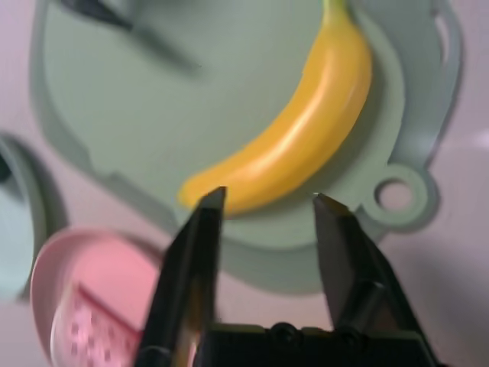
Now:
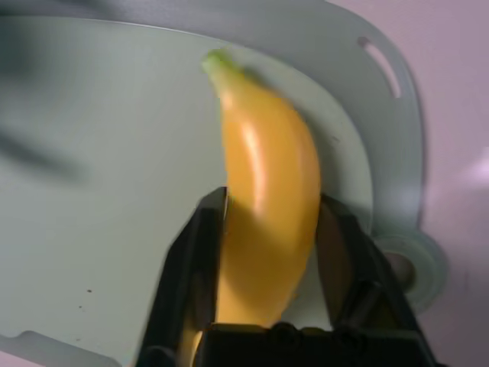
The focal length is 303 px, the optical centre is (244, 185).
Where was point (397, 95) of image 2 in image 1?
[445, 62]
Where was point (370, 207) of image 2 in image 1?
[394, 140]
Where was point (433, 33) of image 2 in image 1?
out of view
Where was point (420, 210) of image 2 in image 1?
[431, 155]
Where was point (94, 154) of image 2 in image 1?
[201, 54]
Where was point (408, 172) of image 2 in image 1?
[432, 123]
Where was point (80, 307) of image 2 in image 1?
[158, 167]
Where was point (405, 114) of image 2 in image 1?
[446, 78]
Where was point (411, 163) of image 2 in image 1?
[437, 117]
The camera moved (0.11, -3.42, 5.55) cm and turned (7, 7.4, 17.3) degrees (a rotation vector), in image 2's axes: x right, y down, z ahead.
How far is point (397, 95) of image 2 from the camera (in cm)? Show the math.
In image 1: (445, 62)
Lens distortion: small
Corrected for the turn = (445, 62) rotated by (-7, -7.4, -17.3) degrees = (351, 67)
Parallax in x = 351 - 397 = -46 px
Pixels from centre = 351 - 244 = 107 px
Depth = (focal length * move right - pixels from centre * move ahead) / parallax = (303 * 0.11 - 107 * 5.55) / (-46) = (33.33 - 593.85) / (-46) = -560.52 / (-46) = 12.2 cm
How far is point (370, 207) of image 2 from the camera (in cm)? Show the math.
In image 1: (394, 140)
Lens distortion: small
Corrected for the turn = (394, 140) rotated by (-7, -7.4, -17.3) degrees = (333, 144)
Parallax in y = 144 - 207 = -63 px
Pixels from centre = 144 - 185 = -41 px
Depth = (focal length * move down - pixels from centre * move ahead) / parallax = (303 * (-3.42) - (-41) * 5.55) / (-63) = (-1036.26 - (-227.55)) / (-63) = -808.71 / (-63) = 12.8 cm
